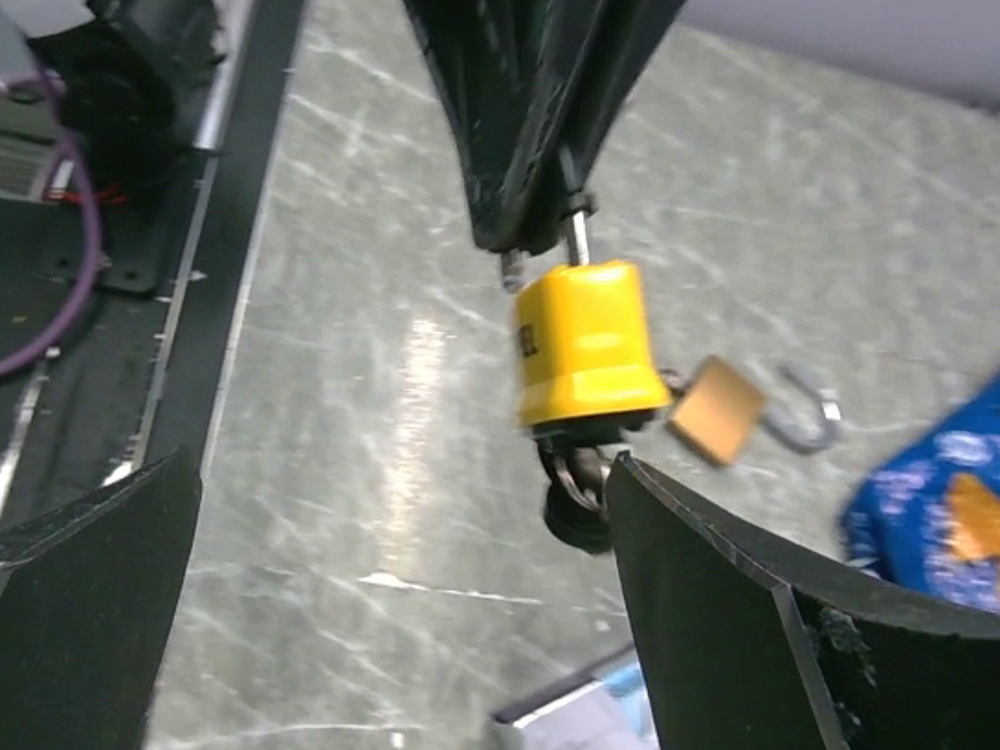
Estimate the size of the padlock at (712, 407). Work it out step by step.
True size ≈ 5.4 cm
Opposite edges: (686, 390), (750, 433)
Apparent size = √((750 − 686)² + (433 − 390)²) = 77 px
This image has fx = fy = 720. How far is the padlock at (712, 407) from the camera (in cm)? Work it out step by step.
Distance = focal length × true size ÷ apparent size = 720 × 5.4 ÷ 77 = 50.5 cm
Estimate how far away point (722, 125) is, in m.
0.61
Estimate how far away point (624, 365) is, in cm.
15.7
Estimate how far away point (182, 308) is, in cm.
46.1
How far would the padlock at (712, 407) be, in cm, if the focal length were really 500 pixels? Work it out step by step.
Distance = focal length × true size ÷ apparent size = 500 × 5.4 ÷ 77 = 35.1 cm
